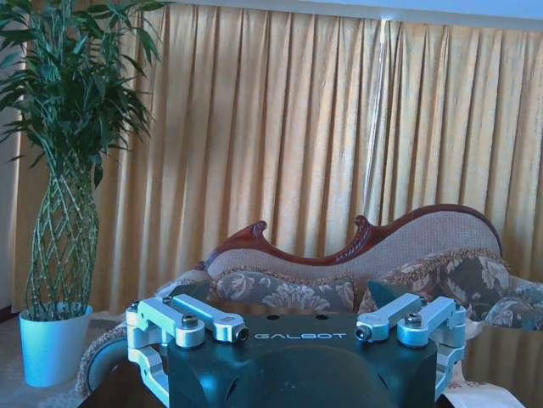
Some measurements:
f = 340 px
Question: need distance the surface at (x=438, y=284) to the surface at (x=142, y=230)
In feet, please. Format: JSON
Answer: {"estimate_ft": 6.3}

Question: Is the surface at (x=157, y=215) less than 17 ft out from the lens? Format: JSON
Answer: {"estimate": true}

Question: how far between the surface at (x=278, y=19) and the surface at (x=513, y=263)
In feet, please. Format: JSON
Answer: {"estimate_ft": 8.0}

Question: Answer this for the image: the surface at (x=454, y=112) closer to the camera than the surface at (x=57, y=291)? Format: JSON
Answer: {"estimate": false}

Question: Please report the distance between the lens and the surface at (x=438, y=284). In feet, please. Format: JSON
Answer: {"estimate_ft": 5.2}

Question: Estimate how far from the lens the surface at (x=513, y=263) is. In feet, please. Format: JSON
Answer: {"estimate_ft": 7.8}

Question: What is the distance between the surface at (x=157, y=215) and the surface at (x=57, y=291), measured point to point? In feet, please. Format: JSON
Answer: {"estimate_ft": 2.7}

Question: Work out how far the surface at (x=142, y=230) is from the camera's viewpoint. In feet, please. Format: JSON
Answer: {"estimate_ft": 7.9}

